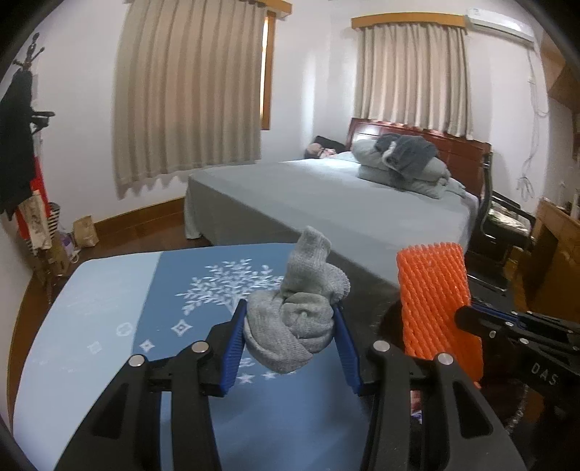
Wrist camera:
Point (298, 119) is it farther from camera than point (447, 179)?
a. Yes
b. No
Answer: a
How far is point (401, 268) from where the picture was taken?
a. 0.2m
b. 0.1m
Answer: a
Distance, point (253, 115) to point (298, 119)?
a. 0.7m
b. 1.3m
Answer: a
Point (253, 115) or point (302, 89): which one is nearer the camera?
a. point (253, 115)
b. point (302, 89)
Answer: a
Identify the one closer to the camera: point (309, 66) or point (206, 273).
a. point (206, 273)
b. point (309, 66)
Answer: a
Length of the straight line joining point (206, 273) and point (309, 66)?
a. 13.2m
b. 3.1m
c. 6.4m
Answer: b
